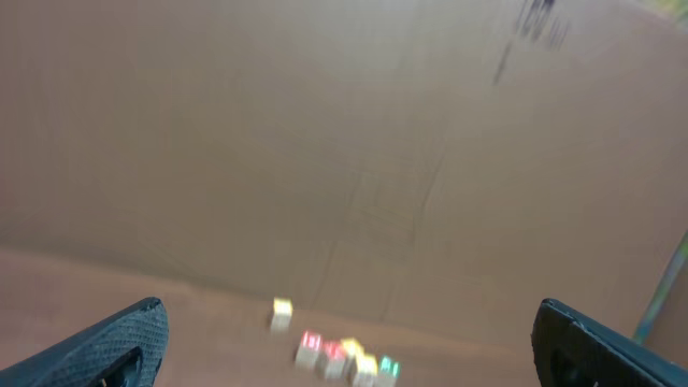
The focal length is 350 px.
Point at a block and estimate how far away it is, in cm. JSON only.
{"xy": [281, 317], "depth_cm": 56.2}
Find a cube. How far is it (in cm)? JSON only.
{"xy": [333, 355], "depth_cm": 48.6}
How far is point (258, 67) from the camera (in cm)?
56.5
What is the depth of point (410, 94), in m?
0.625
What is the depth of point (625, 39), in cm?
68.8
